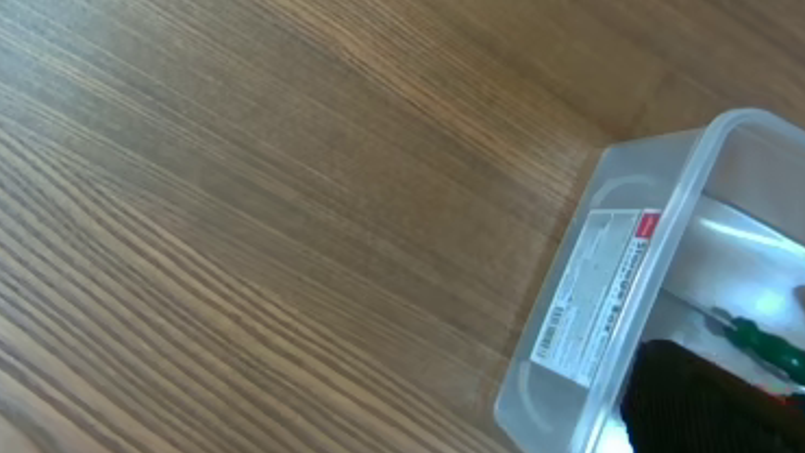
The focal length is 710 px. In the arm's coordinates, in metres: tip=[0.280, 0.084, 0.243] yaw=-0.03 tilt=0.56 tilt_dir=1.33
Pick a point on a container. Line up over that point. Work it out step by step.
Container: at (736, 218)
Where the gripper would land: (226, 237)
Error right in the image ~ 0.278 m
Error up in the image ~ 0.010 m
Image right, in the arm's axes = (cos(yaw), sin(yaw)) = (cos(-0.03), sin(-0.03)) = (1.000, -0.030)
Image up, in the arm's axes = (-sin(yaw), cos(yaw)) = (0.030, 1.000)
Move = error right * image right + error up * image up = 0.278 * (1.000, -0.030) + 0.010 * (0.030, 1.000) = (0.278, 0.002) m
New position = tip + move = (0.280, 0.084) + (0.278, 0.002) = (0.558, 0.086) m
Distance to move = sqrt(0.278**2 + 0.002**2) = 0.278 m
Lined up to begin with (within 0.02 m)? 0.278 >= 0.02, so no
